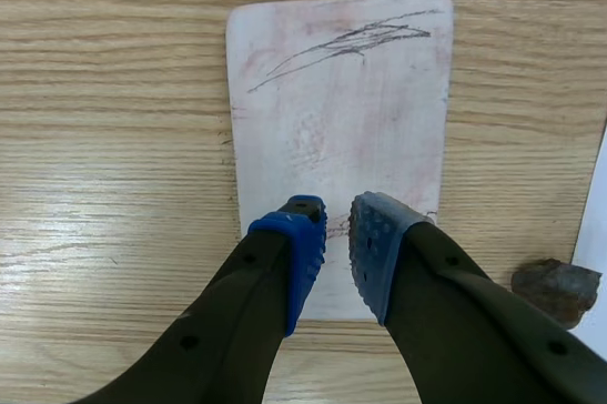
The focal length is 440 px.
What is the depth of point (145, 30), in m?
0.124
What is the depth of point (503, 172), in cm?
13.3
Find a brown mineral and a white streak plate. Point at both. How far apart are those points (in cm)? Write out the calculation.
Brown mineral: at (555, 290), depth ~ 13.7 cm
White streak plate: at (339, 104), depth ~ 11.5 cm
Gap in the image plane ~ 8.8 cm
Depth gap = 13.7 - 11.5 = 2.2 cm
Distance = sqrt(gap in the image plane**2 + depth gap**2) = sqrt(8.8**2 + 2.2**2) = 9.1 cm
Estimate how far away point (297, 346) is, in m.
0.164
